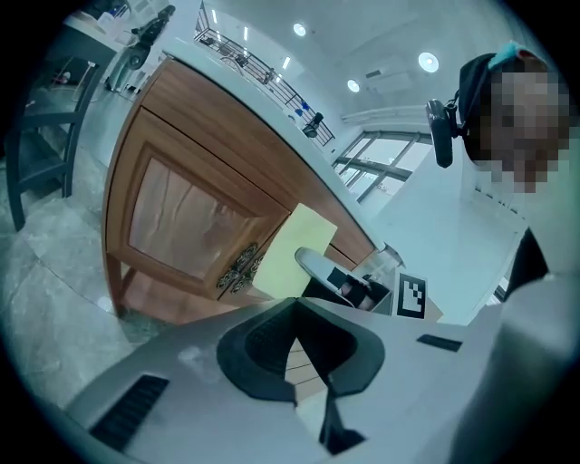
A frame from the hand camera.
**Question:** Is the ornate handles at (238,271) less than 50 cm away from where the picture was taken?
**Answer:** Yes.

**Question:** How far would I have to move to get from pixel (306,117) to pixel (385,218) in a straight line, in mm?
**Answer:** 2670 mm.

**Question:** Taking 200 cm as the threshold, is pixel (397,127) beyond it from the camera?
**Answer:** Yes.

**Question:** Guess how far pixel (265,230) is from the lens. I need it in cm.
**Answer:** 23 cm.

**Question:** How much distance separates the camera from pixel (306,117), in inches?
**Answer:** 16 in.

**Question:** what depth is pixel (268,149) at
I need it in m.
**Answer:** 0.17 m.

